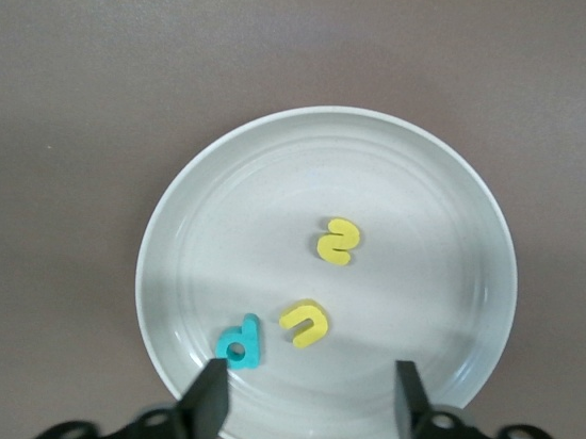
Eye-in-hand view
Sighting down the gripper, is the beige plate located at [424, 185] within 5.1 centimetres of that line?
no

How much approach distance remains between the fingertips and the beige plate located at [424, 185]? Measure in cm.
about 6.5 centimetres

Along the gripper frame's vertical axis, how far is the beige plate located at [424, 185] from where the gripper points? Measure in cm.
up: 7.6 centimetres

